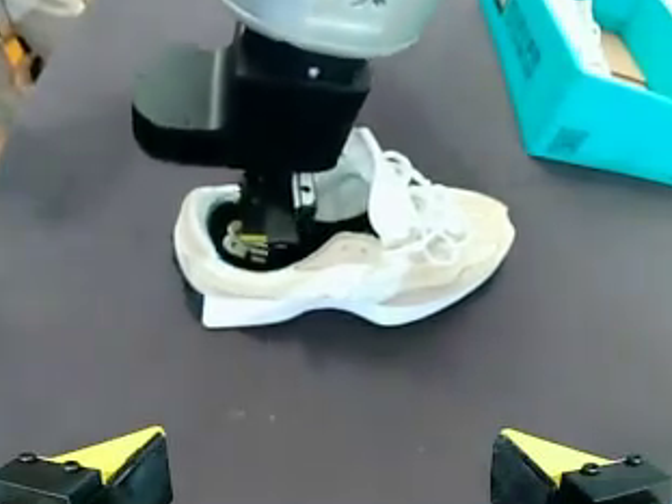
the shoe at [413, 260] to pixel [297, 303] dist: 10 cm
the shoe at [413, 260] z distance from camera: 34 cm
pixel [104, 63]/pixel [320, 262] closer to camera: Pixel [320, 262]
pixel [152, 416] camera range: 34 cm
pixel [297, 303] camera distance: 36 cm
pixel [493, 321] depth value: 40 cm
depth of pixel [355, 206]: 32 cm
